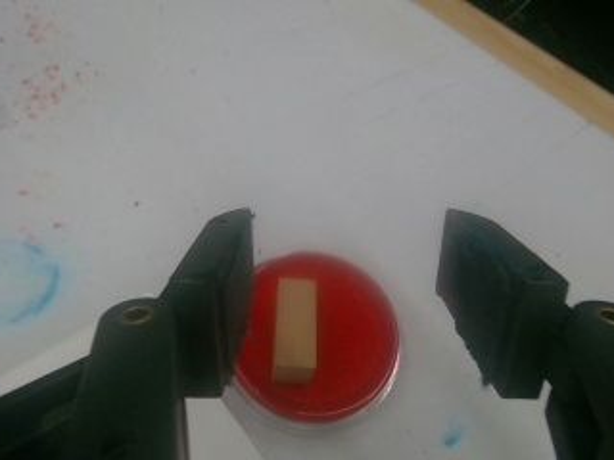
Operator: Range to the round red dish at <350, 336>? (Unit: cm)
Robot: Looks like 18.1 cm.
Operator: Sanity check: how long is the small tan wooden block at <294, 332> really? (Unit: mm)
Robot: Roughly 39 mm at its longest.
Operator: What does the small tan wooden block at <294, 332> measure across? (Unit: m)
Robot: 0.016 m, roughly.
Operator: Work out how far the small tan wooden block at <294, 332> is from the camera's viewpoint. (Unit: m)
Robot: The depth is 0.156 m.
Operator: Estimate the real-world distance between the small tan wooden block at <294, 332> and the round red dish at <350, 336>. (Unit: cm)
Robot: About 3.5 cm.
